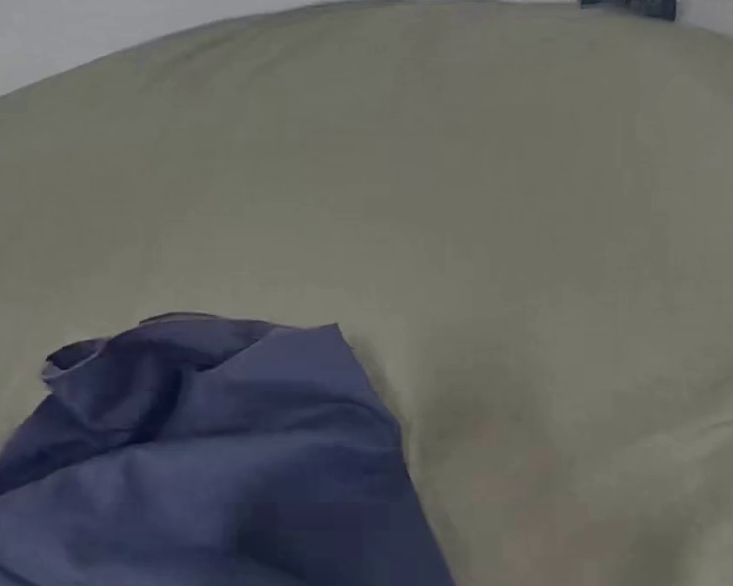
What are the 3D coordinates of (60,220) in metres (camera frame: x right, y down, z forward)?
(-0.208, -0.058, 0.299)

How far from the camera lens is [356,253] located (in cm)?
22.7

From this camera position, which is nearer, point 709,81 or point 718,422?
point 718,422

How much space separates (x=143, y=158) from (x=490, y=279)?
27.3 centimetres

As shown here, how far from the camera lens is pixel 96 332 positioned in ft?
0.701

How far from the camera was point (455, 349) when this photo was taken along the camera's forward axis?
18.3 centimetres

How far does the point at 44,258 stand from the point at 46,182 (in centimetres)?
12.8

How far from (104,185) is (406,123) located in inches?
8.37

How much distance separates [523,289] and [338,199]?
0.363 ft

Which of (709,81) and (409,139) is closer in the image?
(409,139)

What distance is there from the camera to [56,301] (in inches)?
9.27

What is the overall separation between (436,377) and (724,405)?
0.112 meters

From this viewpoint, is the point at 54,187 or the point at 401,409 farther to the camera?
the point at 54,187

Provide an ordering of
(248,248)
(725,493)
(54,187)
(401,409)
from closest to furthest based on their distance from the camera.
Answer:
(725,493) → (401,409) → (248,248) → (54,187)

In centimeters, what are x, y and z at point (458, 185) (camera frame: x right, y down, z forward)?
(4.8, -5.8, 25.9)

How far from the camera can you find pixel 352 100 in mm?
359

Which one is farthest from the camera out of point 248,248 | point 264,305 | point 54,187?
point 54,187

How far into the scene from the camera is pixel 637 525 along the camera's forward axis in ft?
0.417

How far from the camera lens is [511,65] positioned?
1.284 ft

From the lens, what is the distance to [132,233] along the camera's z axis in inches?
10.58

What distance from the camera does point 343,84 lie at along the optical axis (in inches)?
15.15

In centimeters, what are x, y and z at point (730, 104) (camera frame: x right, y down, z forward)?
(29.8, -17.3, 32.7)

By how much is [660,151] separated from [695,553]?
24.5cm
